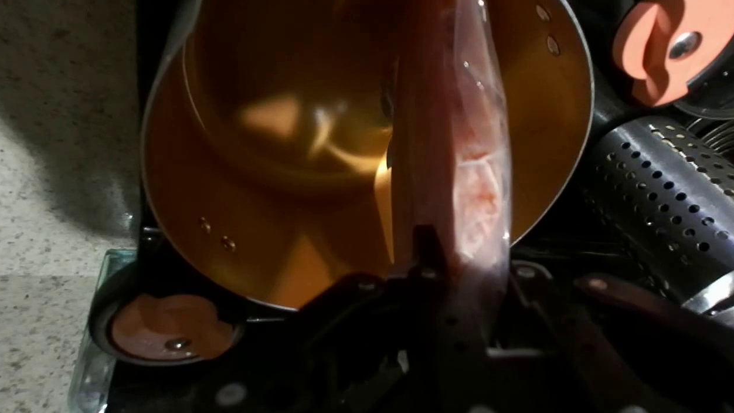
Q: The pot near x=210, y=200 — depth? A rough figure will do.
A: 11 in
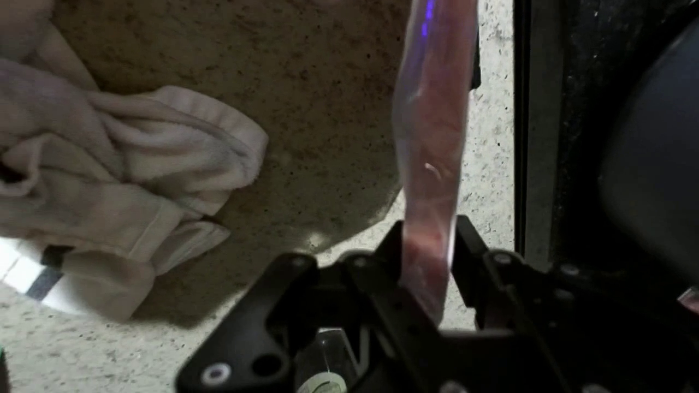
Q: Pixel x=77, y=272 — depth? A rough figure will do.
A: 10 in
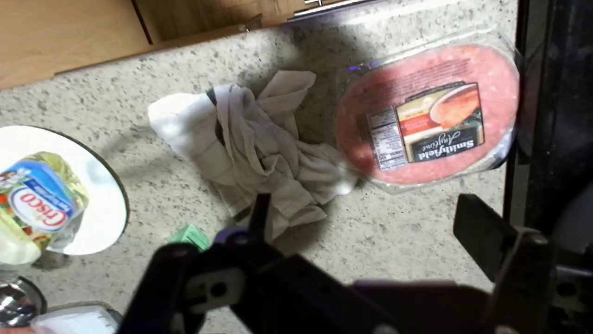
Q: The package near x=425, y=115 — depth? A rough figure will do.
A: 16 in
